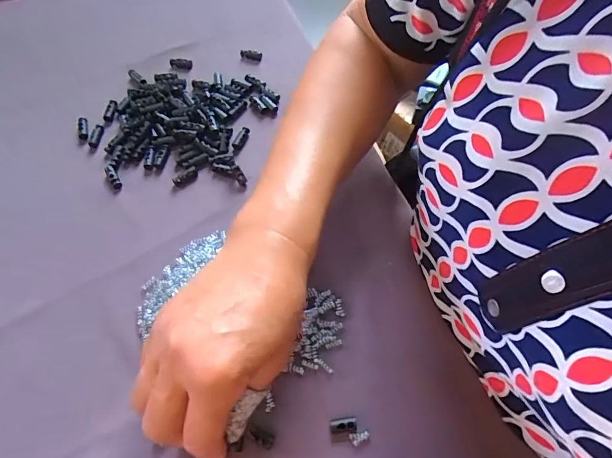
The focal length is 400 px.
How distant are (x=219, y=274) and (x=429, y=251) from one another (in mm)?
149

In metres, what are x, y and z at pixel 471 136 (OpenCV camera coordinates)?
(0.089, -0.050, 0.217)

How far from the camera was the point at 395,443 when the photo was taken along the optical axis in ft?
0.905

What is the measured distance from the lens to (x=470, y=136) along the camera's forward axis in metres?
0.217

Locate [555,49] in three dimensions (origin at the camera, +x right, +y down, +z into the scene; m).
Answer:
(0.111, -0.080, 0.179)

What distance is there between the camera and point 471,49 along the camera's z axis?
0.215 m

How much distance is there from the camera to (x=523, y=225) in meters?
0.199

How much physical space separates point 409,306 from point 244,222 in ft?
0.498

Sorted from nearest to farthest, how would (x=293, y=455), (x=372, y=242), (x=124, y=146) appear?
(x=293, y=455), (x=372, y=242), (x=124, y=146)

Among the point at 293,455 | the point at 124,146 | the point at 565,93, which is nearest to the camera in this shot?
the point at 565,93

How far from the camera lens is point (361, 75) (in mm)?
288

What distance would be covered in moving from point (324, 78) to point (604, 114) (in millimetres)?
180

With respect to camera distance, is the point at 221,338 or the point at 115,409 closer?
the point at 221,338

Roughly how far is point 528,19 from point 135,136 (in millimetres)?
340

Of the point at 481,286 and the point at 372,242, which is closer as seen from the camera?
the point at 481,286

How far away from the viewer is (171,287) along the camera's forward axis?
31.9 centimetres

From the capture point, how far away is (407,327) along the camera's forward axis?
309mm

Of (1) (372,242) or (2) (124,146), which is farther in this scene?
(2) (124,146)

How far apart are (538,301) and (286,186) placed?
152 millimetres

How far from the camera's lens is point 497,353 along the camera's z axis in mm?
241

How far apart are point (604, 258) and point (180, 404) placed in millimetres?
212

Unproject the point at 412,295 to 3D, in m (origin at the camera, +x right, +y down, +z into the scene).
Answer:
(0.085, 0.053, 0.318)

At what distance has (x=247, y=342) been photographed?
206 mm
